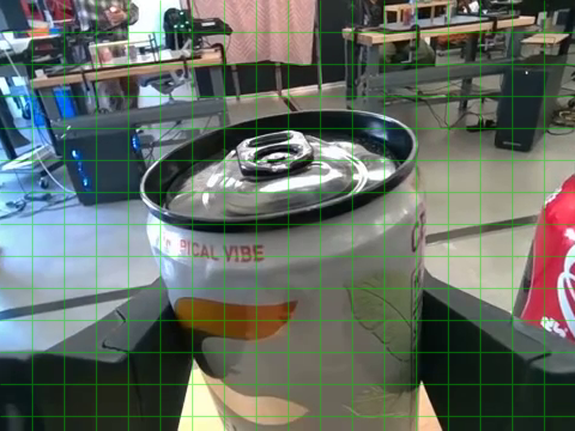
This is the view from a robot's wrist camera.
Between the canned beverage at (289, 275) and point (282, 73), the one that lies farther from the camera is point (282, 73).
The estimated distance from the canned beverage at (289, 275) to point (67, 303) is 2.07 metres.
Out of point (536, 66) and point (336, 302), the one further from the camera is point (536, 66).
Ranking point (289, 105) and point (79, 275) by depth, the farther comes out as point (289, 105).
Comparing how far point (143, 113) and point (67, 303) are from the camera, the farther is point (143, 113).
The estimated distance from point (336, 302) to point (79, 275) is 2.23 metres.
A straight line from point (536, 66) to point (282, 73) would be 2.83 metres long.
